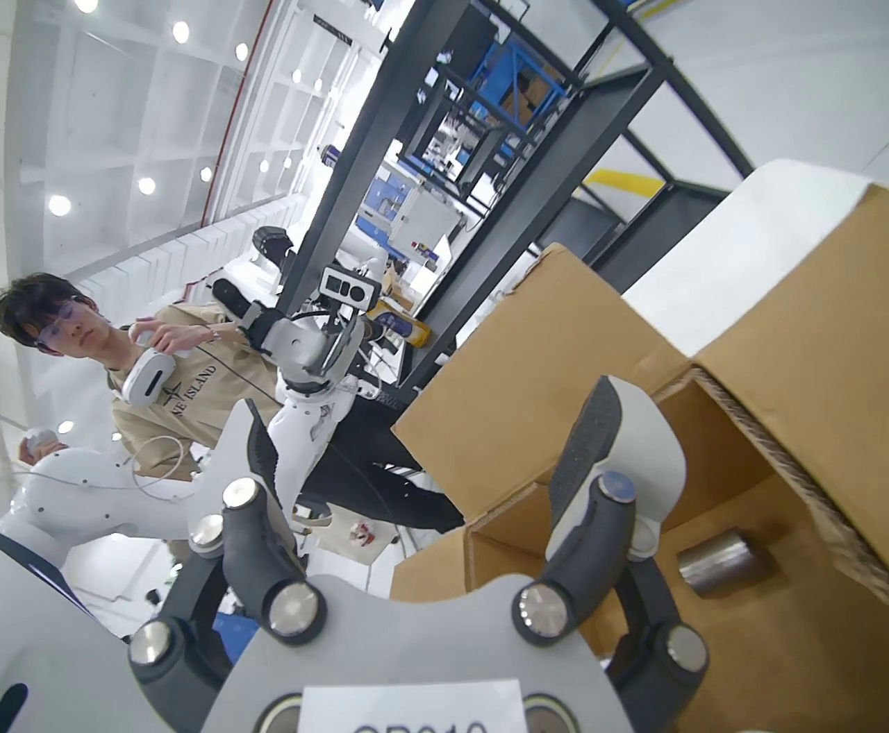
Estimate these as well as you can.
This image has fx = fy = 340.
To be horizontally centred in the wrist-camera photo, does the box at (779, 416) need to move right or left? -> left
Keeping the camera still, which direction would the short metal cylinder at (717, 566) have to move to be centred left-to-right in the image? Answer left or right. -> left
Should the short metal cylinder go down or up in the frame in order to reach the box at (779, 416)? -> up
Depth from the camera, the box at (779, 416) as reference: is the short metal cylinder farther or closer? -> farther
